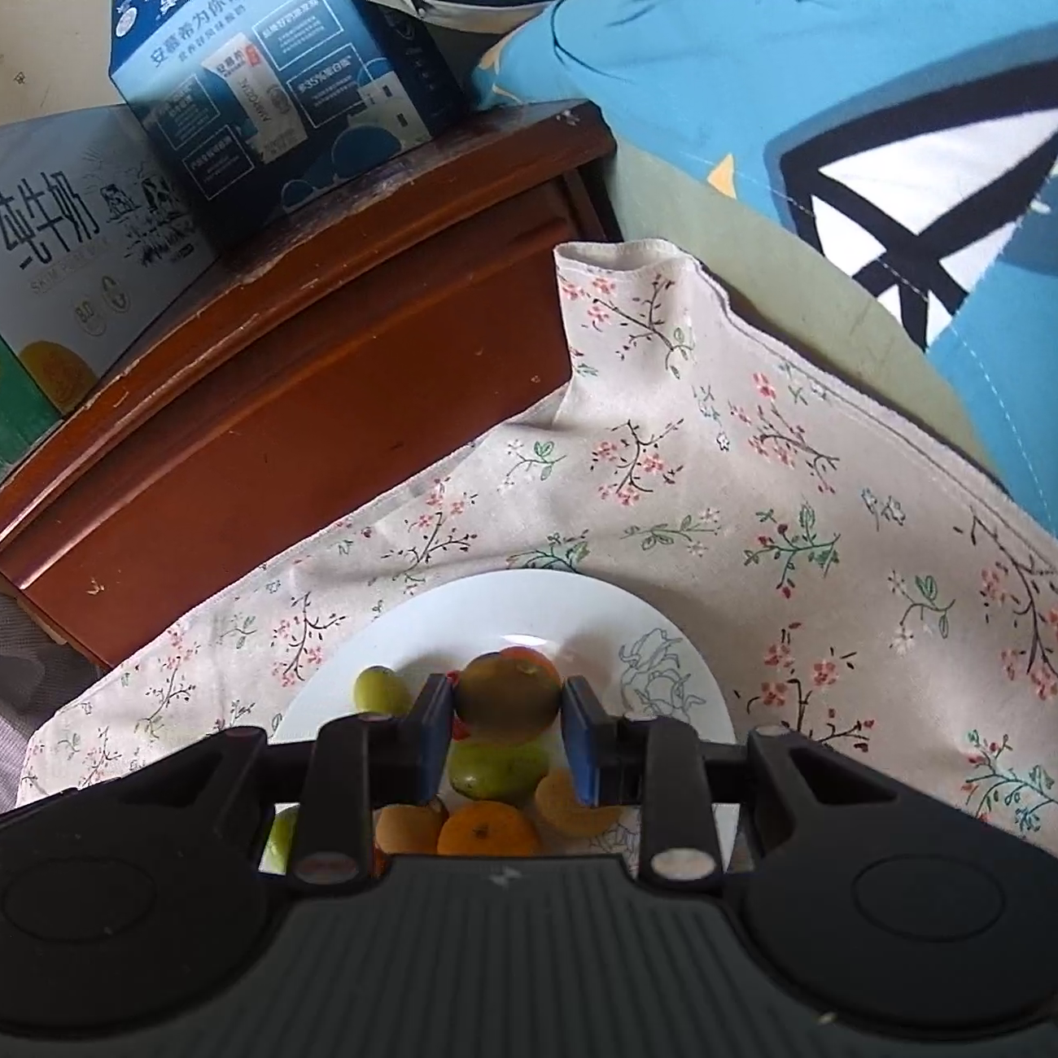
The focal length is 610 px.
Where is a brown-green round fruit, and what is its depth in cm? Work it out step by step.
Location: (504, 699)
Opposite edges: (501, 743), (513, 656)
Size in the image = sqrt((513 - 501)^2 + (743 - 656)^2) = 88 px
True size: about 2.1 cm
Distance = focal length * true size / size in the image = 610 * 2.1 / 88 = 14.6 cm
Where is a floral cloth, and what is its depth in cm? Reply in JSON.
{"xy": [862, 592], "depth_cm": 19.6}
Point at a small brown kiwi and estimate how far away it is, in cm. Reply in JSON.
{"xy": [568, 824], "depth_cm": 17.5}
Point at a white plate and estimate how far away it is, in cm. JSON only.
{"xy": [600, 633], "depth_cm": 23.4}
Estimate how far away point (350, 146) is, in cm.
38.7
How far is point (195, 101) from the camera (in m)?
0.35
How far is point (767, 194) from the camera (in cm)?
14.5
